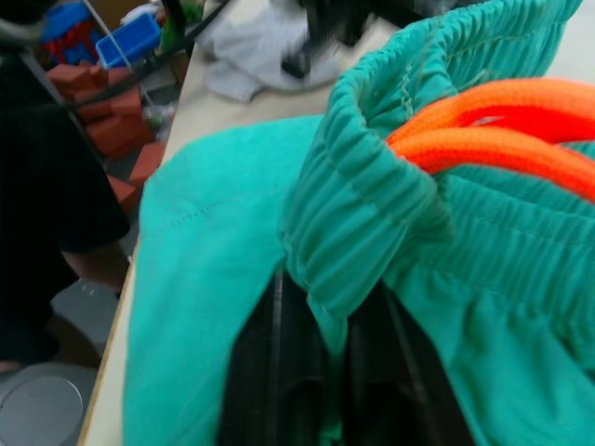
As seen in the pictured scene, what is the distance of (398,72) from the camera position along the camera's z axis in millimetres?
84

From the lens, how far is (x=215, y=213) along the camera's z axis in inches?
4.79

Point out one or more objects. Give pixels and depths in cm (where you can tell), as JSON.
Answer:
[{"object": "orange drawstring", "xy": [502, 130]}, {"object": "socks", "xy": [257, 51], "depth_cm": 34.1}]

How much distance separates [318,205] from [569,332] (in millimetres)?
82

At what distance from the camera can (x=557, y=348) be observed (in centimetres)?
9.3

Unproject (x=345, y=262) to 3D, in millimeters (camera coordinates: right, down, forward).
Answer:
(8, 7, 62)

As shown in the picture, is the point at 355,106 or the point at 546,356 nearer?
the point at 355,106

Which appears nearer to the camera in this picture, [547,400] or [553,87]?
[553,87]

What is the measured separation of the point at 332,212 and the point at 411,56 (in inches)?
1.91

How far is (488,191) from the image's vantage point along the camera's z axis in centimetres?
10.7

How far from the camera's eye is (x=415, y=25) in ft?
0.291

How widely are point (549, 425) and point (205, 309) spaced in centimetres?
8.7

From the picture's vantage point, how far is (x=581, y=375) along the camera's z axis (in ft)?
0.290

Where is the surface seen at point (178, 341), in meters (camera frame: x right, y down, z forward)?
(-0.030, 0.031, 0.093)

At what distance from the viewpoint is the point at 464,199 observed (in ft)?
0.349

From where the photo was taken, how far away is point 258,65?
0.327m

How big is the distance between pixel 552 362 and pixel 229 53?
350 millimetres

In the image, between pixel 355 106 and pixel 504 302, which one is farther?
pixel 504 302
